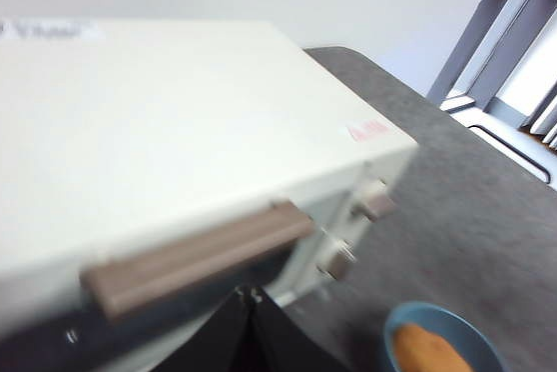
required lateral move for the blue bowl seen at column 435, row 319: Right.
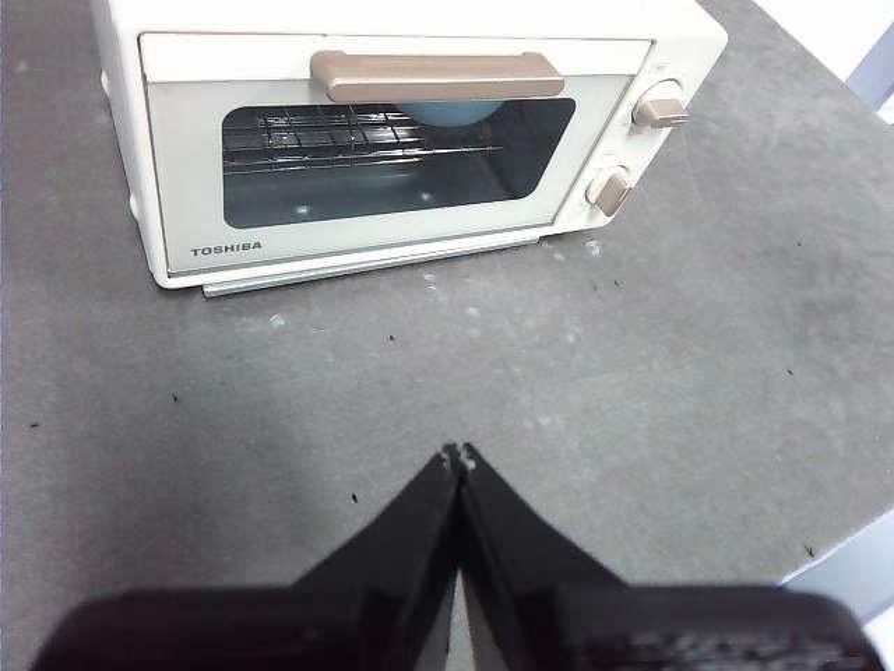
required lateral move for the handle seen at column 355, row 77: Left.
